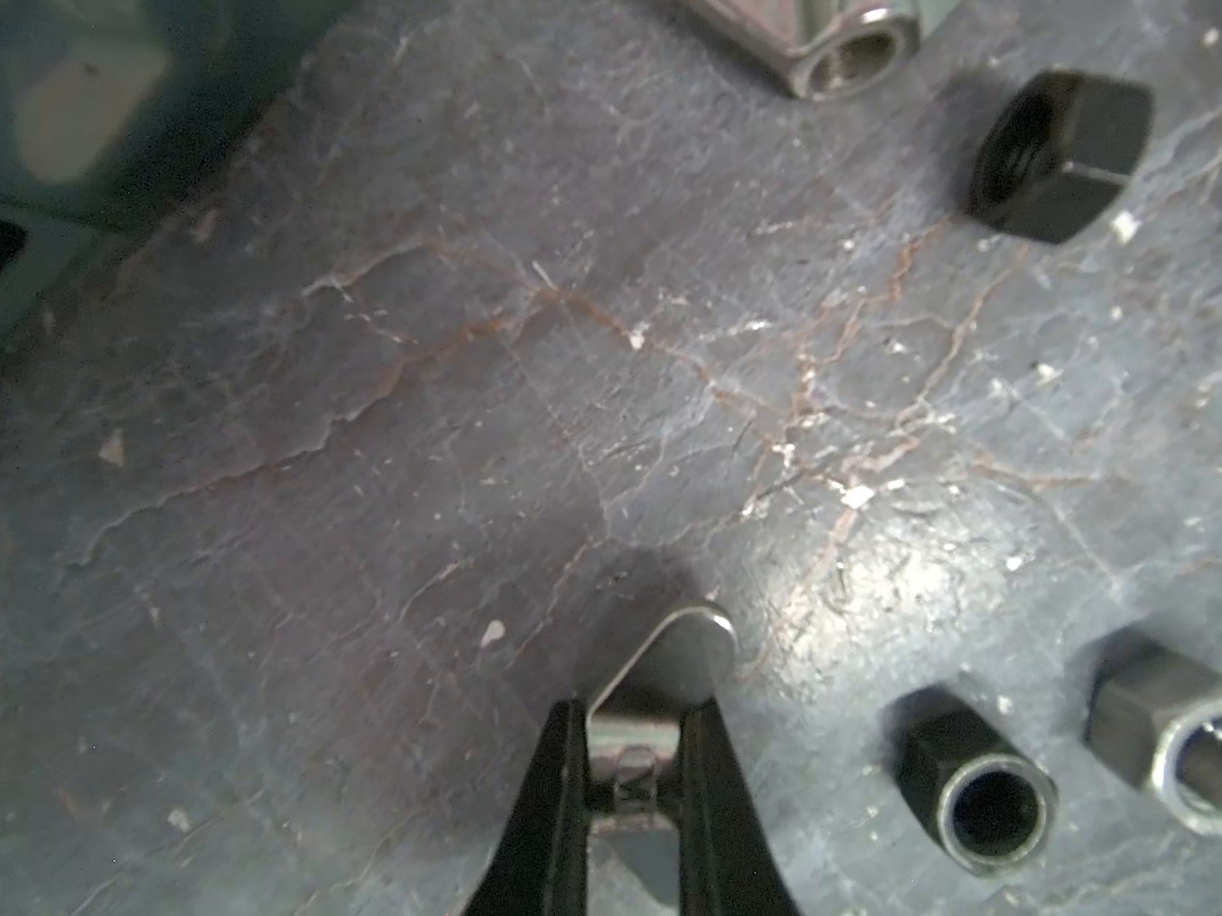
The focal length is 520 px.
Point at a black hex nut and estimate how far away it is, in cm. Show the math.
Position in the image: (1052, 156)
Endpoints: (985, 138), (1134, 172)
Size in pixels = √((1134 - 985)² + (172 - 138)²) = 153 px
Actual size ≈ 2.2 cm
Distance = focal length · actual size / size in pixels = 520 · 2.2 / 153 = 7.5 cm
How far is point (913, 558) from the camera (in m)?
0.10
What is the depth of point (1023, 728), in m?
0.10
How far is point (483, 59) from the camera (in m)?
0.09
